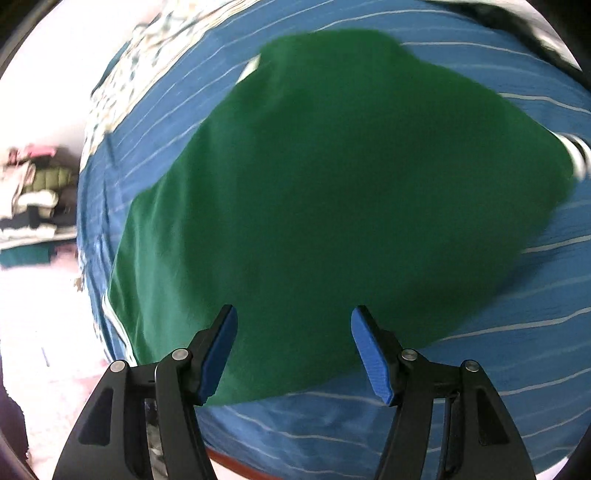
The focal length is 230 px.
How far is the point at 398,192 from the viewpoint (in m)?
0.15

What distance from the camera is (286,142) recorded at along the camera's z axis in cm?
18.1

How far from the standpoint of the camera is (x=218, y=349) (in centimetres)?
8.8

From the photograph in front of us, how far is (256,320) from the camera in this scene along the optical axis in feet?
0.65

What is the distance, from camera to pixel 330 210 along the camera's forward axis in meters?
0.17

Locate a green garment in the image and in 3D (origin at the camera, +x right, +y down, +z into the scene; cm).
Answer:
(332,192), at (2.9, -4.5, 16.9)

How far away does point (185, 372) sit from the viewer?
0.224ft

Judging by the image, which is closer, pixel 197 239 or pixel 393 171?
pixel 393 171

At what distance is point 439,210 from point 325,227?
3.47 inches

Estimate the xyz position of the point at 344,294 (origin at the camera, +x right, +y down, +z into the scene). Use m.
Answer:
(0.038, 0.034, 0.171)

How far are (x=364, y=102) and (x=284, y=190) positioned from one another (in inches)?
4.00

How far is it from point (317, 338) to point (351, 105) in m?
0.20

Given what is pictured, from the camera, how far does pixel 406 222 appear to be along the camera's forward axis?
149 mm

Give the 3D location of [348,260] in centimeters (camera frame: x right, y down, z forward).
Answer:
(4.0, 0.7, 16.8)

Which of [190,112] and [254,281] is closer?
[254,281]

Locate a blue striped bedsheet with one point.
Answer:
(536, 332)

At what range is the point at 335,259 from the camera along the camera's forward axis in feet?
0.56

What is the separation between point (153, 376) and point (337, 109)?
21.1cm
